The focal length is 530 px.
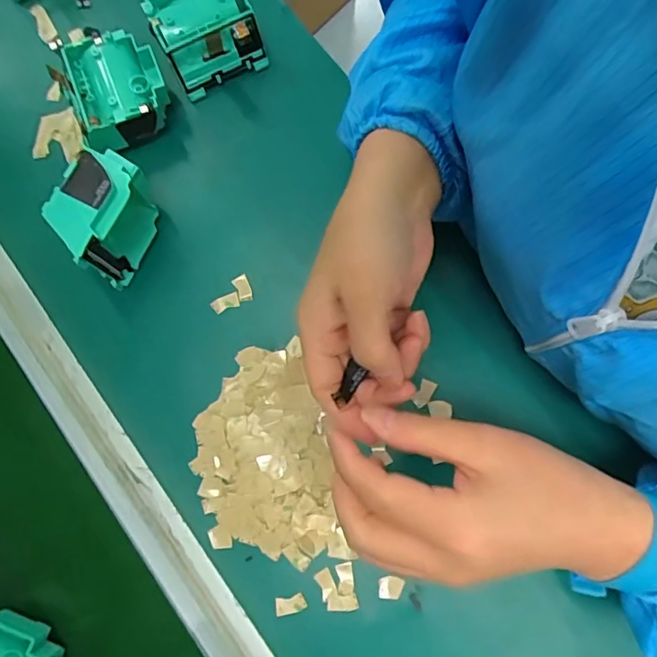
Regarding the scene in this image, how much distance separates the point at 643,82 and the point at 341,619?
34.6 centimetres

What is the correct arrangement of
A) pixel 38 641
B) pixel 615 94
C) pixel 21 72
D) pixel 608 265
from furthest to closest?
pixel 21 72 > pixel 38 641 > pixel 608 265 > pixel 615 94

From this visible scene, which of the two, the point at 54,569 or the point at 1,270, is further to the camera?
the point at 1,270

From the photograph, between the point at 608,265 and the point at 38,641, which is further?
the point at 38,641

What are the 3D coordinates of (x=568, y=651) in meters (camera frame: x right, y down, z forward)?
(0.157, 0.211, 0.345)

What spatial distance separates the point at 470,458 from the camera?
0.249m

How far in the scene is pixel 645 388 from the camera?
24.9cm

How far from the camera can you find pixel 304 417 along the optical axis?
37.4 centimetres

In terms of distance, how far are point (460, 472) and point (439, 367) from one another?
13.5cm

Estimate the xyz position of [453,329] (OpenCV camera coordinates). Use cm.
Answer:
(8.9, 0.1, 37.7)

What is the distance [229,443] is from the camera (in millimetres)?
369

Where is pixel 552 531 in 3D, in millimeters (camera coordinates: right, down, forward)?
(100, 91, 237)

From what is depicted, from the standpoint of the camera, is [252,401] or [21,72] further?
[21,72]

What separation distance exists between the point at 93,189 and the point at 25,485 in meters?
0.213

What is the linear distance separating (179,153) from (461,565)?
35.4 cm

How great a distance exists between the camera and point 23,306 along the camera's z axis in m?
0.395

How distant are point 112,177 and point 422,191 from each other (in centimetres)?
19.7

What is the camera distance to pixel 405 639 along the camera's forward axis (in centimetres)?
35.3

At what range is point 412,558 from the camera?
240mm

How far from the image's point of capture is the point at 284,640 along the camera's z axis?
352mm

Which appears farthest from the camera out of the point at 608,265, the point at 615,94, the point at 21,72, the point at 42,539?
the point at 21,72

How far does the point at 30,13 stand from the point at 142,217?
0.199 meters

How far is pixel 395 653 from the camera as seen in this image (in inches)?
13.83
